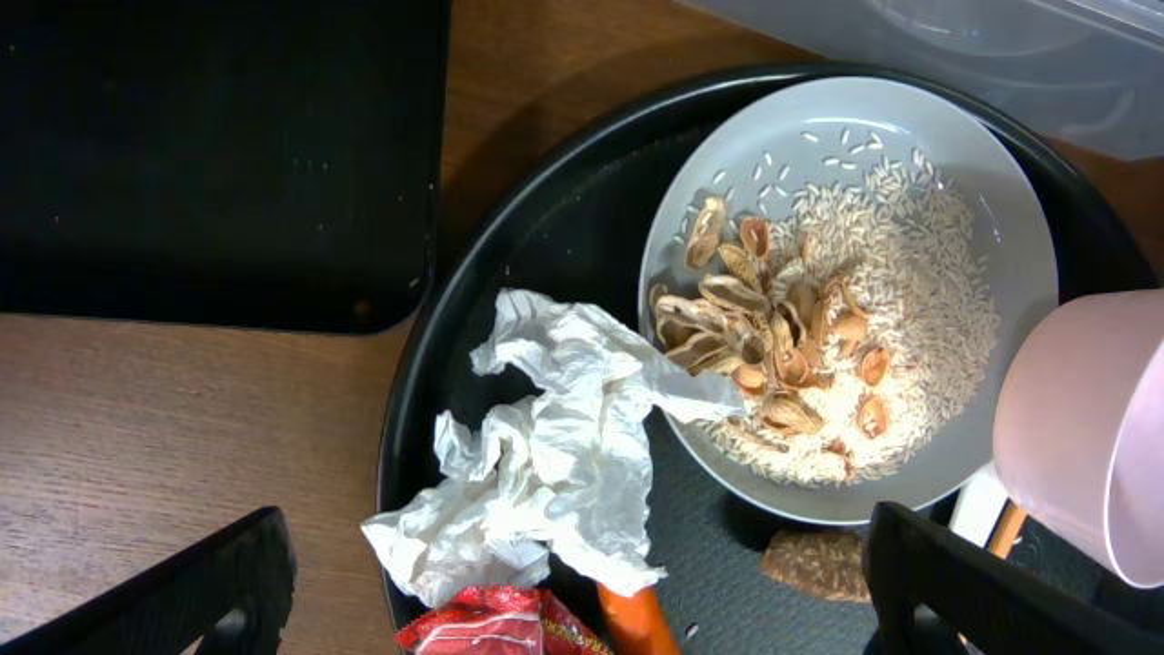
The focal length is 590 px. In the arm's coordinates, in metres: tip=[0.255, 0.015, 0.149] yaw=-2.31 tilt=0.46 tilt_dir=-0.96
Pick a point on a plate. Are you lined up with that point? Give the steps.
Plate: at (786, 146)
Spot straight below the gripper: (544, 418)
Error right in the image: about 0.106 m
Error up in the image: about 0.113 m
Image right, in the arm's axes = (cos(yaw), sin(yaw)) = (cos(-2.31), sin(-2.31)) = (-0.674, -0.739)
Image up, in the arm's axes = (-sin(yaw), cos(yaw)) = (0.739, -0.674)
Move = error right * image right + error up * image up = 0.106 * (-0.674, -0.739) + 0.113 * (0.739, -0.674) = (0.012, -0.154) m
Goal = tip + move = (0.255, 0.015) + (0.012, -0.154) = (0.267, -0.139) m
Distance to move = sqrt(0.012^2 + (-0.154)^2) = 0.154 m
Lined up (within 0.02 m)? 0.154 >= 0.02, so no
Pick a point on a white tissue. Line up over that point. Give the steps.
White tissue: at (542, 488)
Spot straight below the gripper: (544, 418)
Error right in the image: about -0.001 m
Error up in the image: about -0.026 m
Image right, in the arm's axes = (cos(yaw), sin(yaw)) = (cos(-2.31), sin(-2.31)) = (-0.674, -0.739)
Image up, in the arm's axes = (-sin(yaw), cos(yaw)) = (0.739, -0.674)
Move = error right * image right + error up * image up = -0.001 * (-0.674, -0.739) + (-0.026) * (0.739, -0.674) = (-0.019, 0.018) m
Goal = tip + move = (0.255, 0.015) + (-0.019, 0.018) = (0.236, 0.033) m
Distance to move = sqrt((-0.019)^2 + 0.018^2) = 0.026 m
Lined up to begin with (within 0.02 m)? 0.026 >= 0.02, so no
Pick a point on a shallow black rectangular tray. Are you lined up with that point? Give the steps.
Shallow black rectangular tray: at (220, 126)
Spot straight below the gripper: (544, 418)
Error right in the image: about -0.131 m
Error up in the image: about 0.114 m
Image right, in the arm's axes = (cos(yaw), sin(yaw)) = (cos(-2.31), sin(-2.31)) = (-0.674, -0.739)
Image up, in the arm's axes = (-sin(yaw), cos(yaw)) = (0.739, -0.674)
Move = error right * image right + error up * image up = -0.131 * (-0.674, -0.739) + 0.114 * (0.739, -0.674) = (0.173, 0.020) m
Goal = tip + move = (0.255, 0.015) + (0.173, 0.020) = (0.428, 0.035) m
Distance to move = sqrt(0.173^2 + 0.020^2) = 0.174 m
Lined up (within 0.02 m)? 0.174 >= 0.02, so no
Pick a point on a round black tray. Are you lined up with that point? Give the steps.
Round black tray: at (559, 239)
Spot straight below the gripper: (544, 418)
Error right in the image: about 0.008 m
Error up in the image: about 0.070 m
Image right, in the arm's axes = (cos(yaw), sin(yaw)) = (cos(-2.31), sin(-2.31)) = (-0.674, -0.739)
Image up, in the arm's axes = (-sin(yaw), cos(yaw)) = (0.739, -0.674)
Move = error right * image right + error up * image up = 0.008 * (-0.674, -0.739) + 0.070 * (0.739, -0.674) = (0.046, -0.053) m
Goal = tip + move = (0.255, 0.015) + (0.046, -0.053) = (0.301, -0.038) m
Distance to move = sqrt(0.046^2 + (-0.053)^2) = 0.070 m
Lined up (within 0.02 m)? 0.070 >= 0.02, so no
